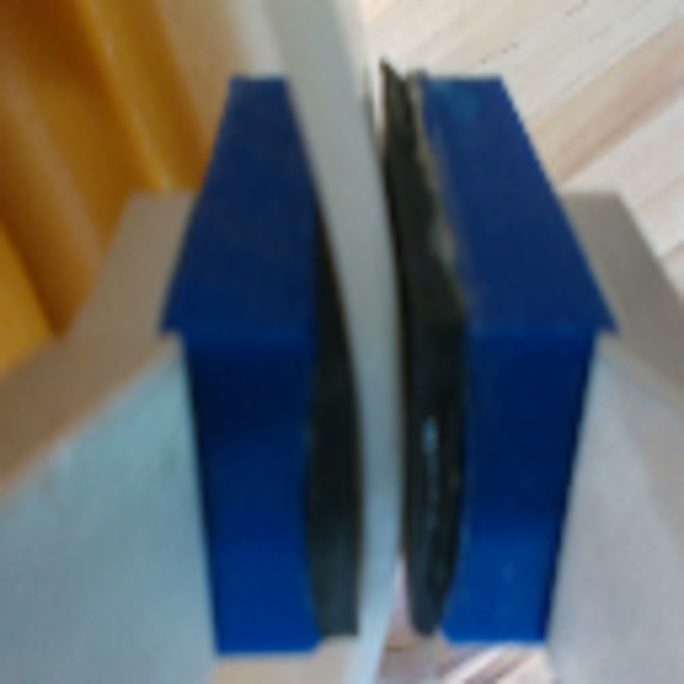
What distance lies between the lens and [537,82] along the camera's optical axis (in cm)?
30.3

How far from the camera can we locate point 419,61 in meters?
0.282

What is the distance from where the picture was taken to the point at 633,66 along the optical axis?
0.315 meters

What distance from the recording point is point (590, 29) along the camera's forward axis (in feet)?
0.982

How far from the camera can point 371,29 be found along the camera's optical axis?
0.271 metres

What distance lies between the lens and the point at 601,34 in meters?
0.302

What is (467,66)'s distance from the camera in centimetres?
28.9

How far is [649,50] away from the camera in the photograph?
0.313 metres

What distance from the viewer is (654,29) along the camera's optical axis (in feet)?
1.014

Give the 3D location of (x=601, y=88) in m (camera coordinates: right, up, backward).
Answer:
(0.122, 0.089, -0.314)
